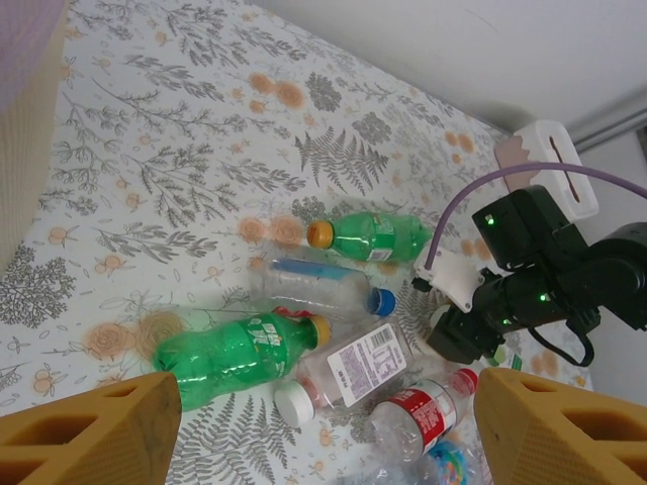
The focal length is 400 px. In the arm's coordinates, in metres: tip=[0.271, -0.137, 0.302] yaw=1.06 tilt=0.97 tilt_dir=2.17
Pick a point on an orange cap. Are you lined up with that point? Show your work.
Orange cap: pixel (320, 234)
Where the gripper would land if lowered straight down: (136, 403)
Gap right in the image ~ 0.153 m
Gap up in the image ~ 0.166 m
Image right, in the arm's axes = (cos(yaw), sin(yaw)) = (cos(1.06), sin(1.06)) = (0.489, 0.872)
Image up, in the arm's axes = (-sin(yaw), cos(yaw)) = (-0.872, 0.489)
Move = gap right * image right + gap up * image up = 0.153 * (0.489, 0.872) + 0.166 * (-0.872, 0.489) = (-0.070, 0.215) m
Goal = tip + move = (0.271, -0.137) + (-0.070, 0.215) = (0.201, 0.078) m
Distance to move = sqrt((-0.070)**2 + 0.215**2) = 0.226 m
Lined up (within 0.02 m)? 0.226 >= 0.02, so no
